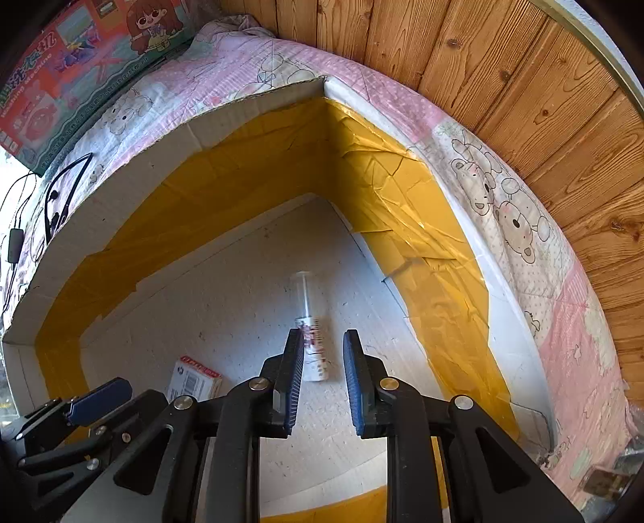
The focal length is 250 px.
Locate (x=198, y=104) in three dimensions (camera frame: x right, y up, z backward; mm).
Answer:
(-162, 226, -238)

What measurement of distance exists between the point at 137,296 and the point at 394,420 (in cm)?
21.5

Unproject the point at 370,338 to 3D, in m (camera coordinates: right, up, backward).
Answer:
(0.035, -0.044, -0.172)

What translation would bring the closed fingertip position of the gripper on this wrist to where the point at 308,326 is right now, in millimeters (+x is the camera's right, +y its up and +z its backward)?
(-10, 3, -39)

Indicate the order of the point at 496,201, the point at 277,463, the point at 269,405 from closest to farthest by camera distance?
the point at 269,405, the point at 277,463, the point at 496,201

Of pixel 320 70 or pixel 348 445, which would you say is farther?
pixel 320 70

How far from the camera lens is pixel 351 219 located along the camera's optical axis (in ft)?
0.57

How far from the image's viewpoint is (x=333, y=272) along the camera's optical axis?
183mm

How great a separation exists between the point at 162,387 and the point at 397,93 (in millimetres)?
386

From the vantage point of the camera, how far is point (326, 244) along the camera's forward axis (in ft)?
0.62

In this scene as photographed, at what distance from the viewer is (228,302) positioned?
0.18 meters

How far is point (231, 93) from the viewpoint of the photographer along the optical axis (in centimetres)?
23.7

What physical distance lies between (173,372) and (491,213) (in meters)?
0.33

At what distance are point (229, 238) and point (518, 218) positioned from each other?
0.29 m

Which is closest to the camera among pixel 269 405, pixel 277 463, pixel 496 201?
pixel 269 405

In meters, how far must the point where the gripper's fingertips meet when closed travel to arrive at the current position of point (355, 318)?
0.05

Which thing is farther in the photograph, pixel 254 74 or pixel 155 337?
pixel 254 74

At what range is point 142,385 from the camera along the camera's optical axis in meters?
0.17

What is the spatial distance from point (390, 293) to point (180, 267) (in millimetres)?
168

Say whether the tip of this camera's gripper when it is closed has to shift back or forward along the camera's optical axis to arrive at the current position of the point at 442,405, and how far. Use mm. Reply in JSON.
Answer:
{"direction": "back", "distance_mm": 59}

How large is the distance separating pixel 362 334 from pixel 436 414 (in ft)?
0.35

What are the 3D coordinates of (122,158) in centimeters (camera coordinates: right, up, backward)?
(-27.1, 16.1, -22.8)

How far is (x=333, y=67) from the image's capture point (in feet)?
0.78

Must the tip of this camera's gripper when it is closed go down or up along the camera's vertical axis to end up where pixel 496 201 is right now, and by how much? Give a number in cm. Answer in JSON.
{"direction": "up", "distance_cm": 11.8}

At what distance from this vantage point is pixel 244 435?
5.5cm

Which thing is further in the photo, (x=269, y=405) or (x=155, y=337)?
(x=155, y=337)

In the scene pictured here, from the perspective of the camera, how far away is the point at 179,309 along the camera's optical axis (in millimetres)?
181
